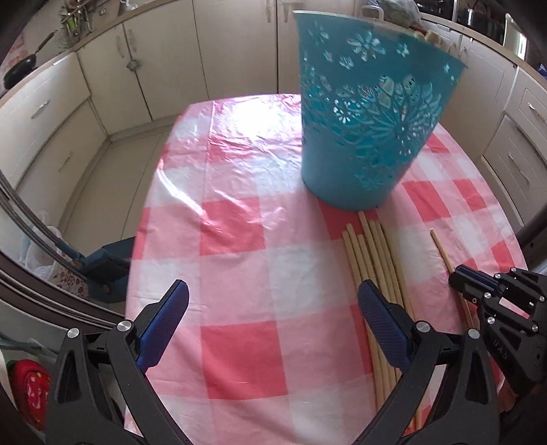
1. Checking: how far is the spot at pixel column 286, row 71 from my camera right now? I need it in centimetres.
85.0 centimetres
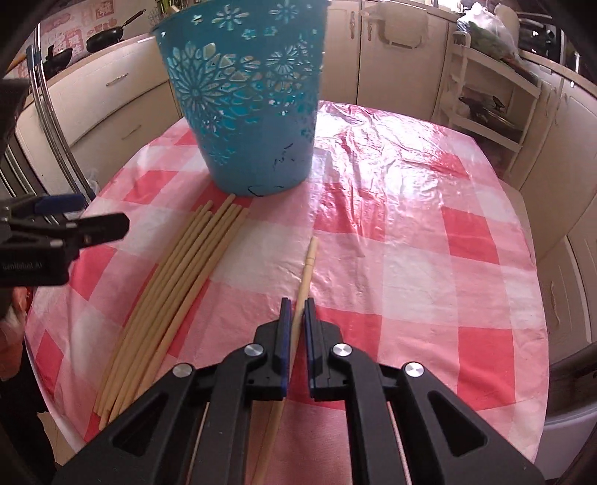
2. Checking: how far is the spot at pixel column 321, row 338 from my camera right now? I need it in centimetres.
9.1 centimetres
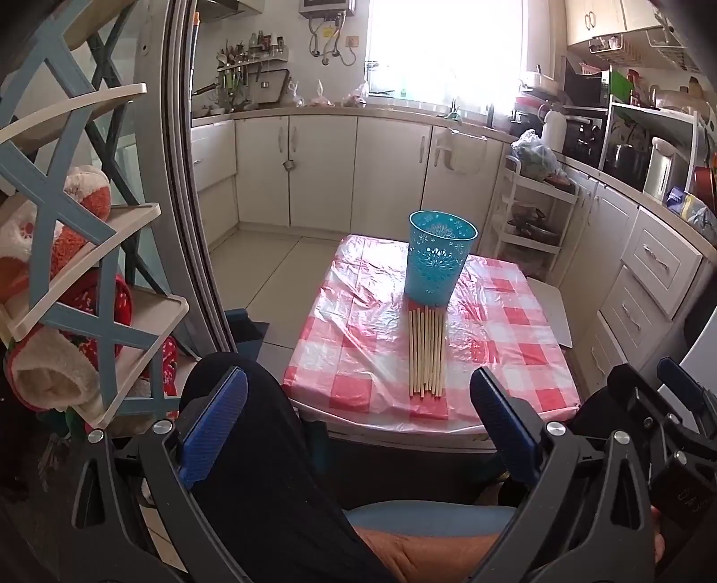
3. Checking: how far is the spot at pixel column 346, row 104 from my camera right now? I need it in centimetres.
136.1 centimetres
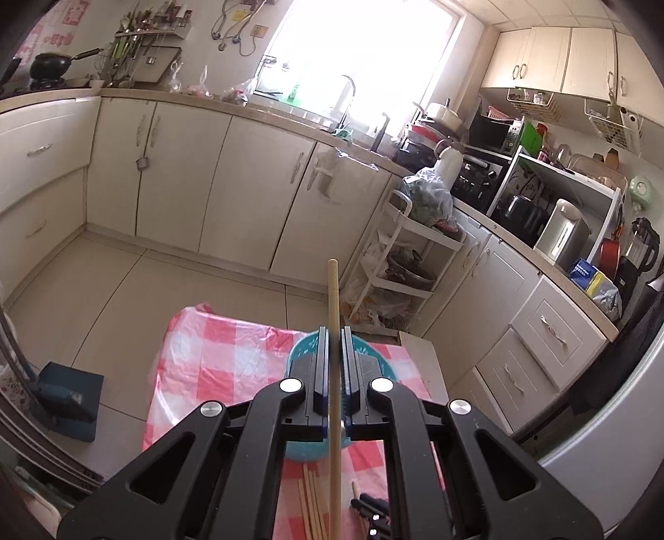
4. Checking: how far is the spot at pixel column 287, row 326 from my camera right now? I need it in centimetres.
109.8 centimetres
